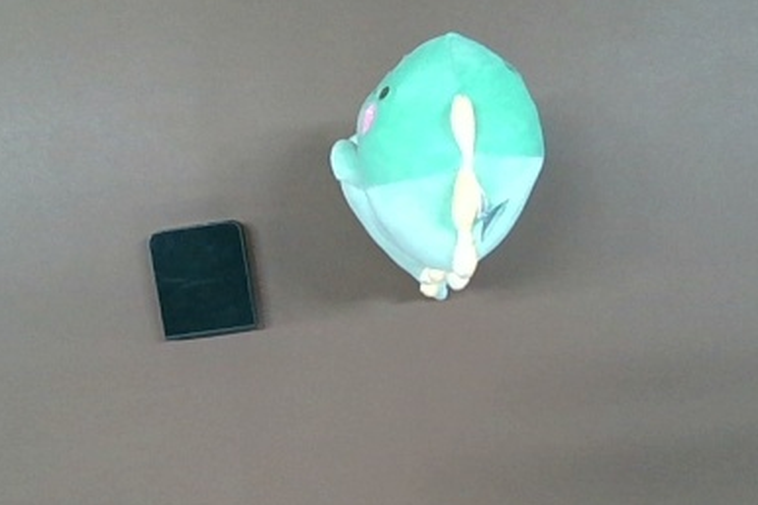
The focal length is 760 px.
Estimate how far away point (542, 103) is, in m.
0.559
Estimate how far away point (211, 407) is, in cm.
60.9
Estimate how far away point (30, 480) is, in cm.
62.6
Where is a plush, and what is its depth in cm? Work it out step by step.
Pixel: (440, 164)
Opposite edges: (366, 98), (515, 217)
Apparent span = sqrt((515 - 366)^2 + (217 - 98)^2) = 191 px
True span: about 10.8 cm
Distance from the camera = focal length * true span / apparent span = 760 * 10.8 / 191 = 43.0 cm
